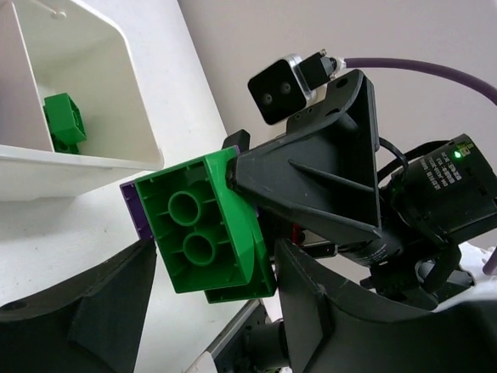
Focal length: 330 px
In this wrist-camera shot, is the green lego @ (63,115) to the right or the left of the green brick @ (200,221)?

left

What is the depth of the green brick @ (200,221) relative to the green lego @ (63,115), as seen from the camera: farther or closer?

closer

